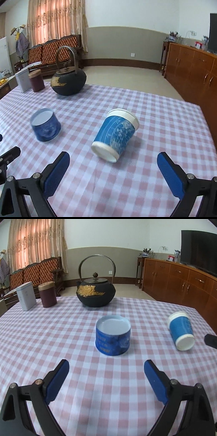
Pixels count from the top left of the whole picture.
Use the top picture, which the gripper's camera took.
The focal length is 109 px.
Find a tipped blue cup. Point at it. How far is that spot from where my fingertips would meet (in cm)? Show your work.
Where the fingertips would meet: pixel (113, 151), depth ≈ 12.9 cm
Tipped blue cup: pixel (115, 135), depth ≈ 17.5 cm
Forward = object depth − fingertip depth = 17.5 − 12.9 = 4.6 cm
Right of the fingertips ≈ 0.3 cm
Down from the fingertips ≈ -1.5 cm
Total distance = √(forward² + right² + down²) = √(4.6² + 0.3² + (-1.5)²) = 4.8 cm
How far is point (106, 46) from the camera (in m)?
1.951
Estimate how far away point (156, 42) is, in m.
1.735
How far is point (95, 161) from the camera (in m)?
0.196
